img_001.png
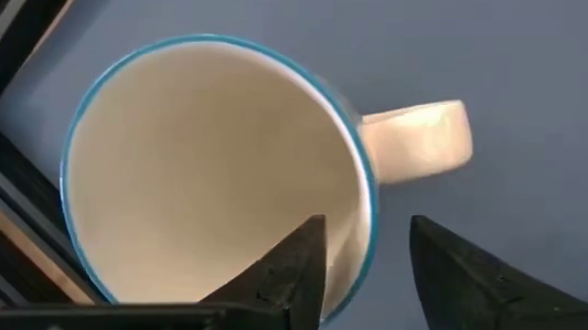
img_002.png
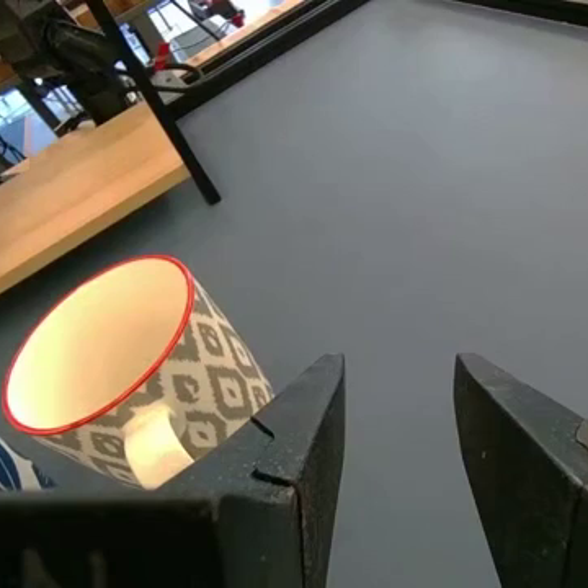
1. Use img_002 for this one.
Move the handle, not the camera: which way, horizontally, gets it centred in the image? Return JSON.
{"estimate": "right"}
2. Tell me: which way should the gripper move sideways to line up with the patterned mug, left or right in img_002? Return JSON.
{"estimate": "left"}
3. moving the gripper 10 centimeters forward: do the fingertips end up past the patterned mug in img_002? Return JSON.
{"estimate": true}
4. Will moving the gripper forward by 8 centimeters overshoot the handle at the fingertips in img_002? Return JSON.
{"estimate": true}
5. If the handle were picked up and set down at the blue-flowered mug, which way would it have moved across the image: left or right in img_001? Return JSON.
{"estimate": "left"}
